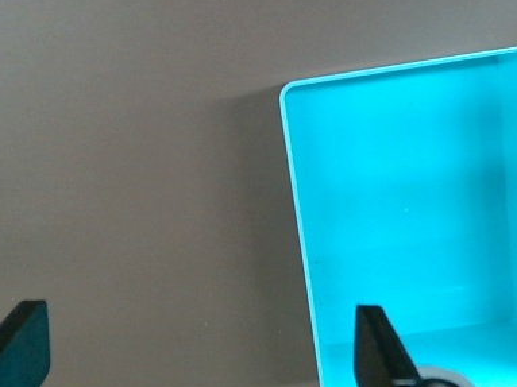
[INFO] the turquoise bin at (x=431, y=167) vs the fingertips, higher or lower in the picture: higher
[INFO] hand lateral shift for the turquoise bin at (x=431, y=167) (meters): 0.214 right
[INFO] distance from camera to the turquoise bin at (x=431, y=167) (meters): 0.547
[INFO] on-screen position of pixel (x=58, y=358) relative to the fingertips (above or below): below
